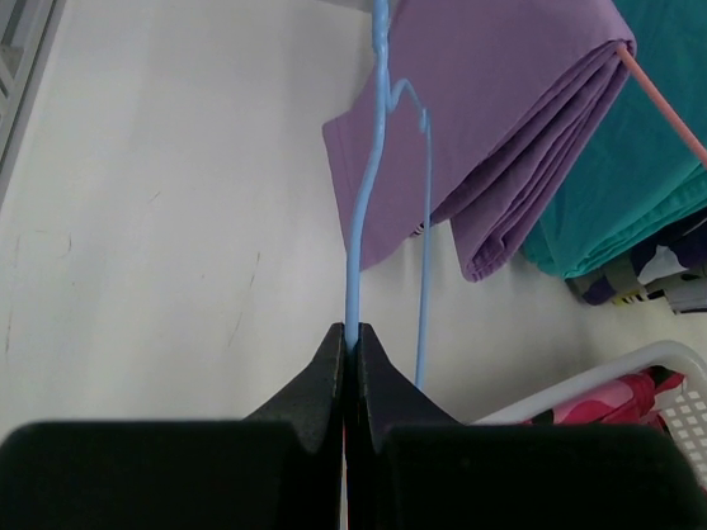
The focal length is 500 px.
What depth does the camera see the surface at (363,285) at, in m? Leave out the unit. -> 0.497
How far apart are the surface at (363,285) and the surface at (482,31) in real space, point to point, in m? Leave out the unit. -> 0.252
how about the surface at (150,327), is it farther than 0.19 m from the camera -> yes
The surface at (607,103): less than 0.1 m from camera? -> no
